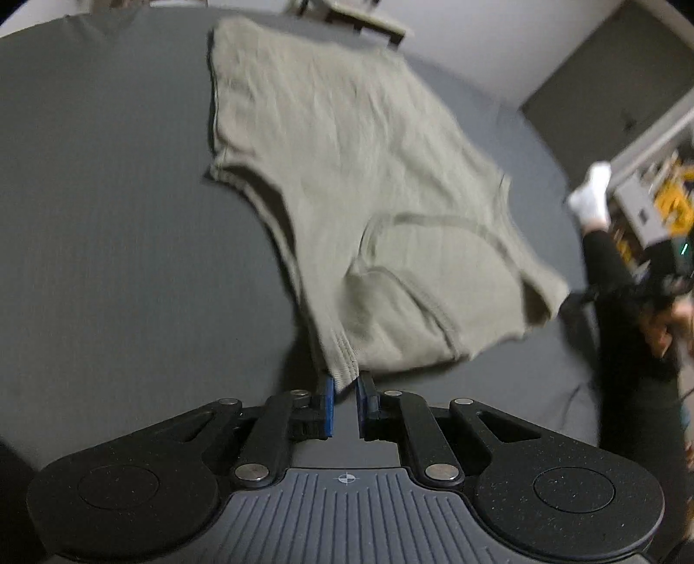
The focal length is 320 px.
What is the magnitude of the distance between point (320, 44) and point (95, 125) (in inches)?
12.12

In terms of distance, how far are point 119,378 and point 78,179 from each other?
12.1 centimetres

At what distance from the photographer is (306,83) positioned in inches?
10.13

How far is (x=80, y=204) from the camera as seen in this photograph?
128mm

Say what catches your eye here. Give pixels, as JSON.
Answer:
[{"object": "white sock", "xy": [592, 195]}]

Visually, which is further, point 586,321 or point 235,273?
point 586,321

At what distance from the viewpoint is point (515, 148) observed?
1.591 ft

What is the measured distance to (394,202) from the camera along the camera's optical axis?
0.786ft

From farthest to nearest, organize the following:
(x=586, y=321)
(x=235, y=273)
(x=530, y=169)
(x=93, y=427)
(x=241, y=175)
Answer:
1. (x=530, y=169)
2. (x=586, y=321)
3. (x=241, y=175)
4. (x=235, y=273)
5. (x=93, y=427)

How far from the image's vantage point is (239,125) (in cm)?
19.7

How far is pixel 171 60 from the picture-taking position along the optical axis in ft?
0.670

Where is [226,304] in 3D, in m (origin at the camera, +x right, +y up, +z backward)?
(-0.058, 0.000, -0.149)

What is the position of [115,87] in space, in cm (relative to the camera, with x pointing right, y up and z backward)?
(-18.5, 17.2, -16.6)

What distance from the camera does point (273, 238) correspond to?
181 millimetres

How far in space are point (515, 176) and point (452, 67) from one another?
190.8 cm

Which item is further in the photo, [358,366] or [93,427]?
[358,366]

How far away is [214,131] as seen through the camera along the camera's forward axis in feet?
0.624

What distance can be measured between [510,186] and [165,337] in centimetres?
42.2
